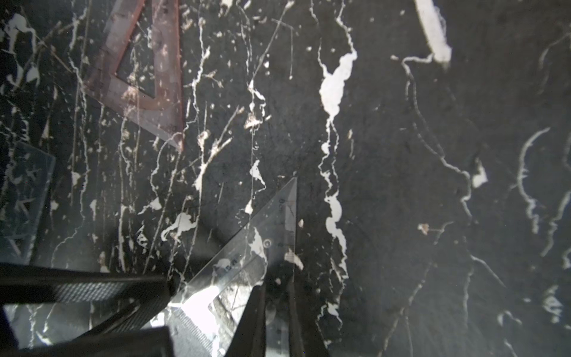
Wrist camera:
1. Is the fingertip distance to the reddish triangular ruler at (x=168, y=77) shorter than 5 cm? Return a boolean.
false
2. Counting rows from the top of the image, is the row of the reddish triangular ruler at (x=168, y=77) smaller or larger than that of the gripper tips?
smaller
